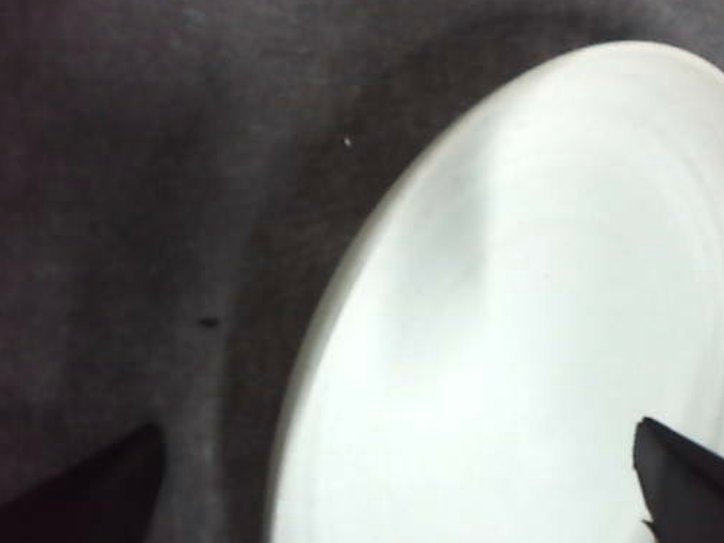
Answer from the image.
(1) What's the camera depth reading for point (85, 97)? [centimetres] Roughly is fine. Number only.
Solution: 12
(2) Camera distance of the white plate at (549, 368)? [centimetres] Roughly is fine. Number only.
Solution: 18
(3) Work out how far point (236, 394) is from the camera's viewpoint. [centimetres] Roughly is fine. Number only.
Solution: 14
(4) what is distance between point (279, 438) and the white plate at (549, 368)
[centimetres] Roughly is fine. Number only.
Solution: 8
(5) How much more distant from the viewpoint is point (588, 429) than point (298, 46)? [centimetres] Roughly is fine. Number only.
Solution: 6
(6) depth from camera for point (542, 296)
[centimetres] Roughly is fine. Number only.
Solution: 17
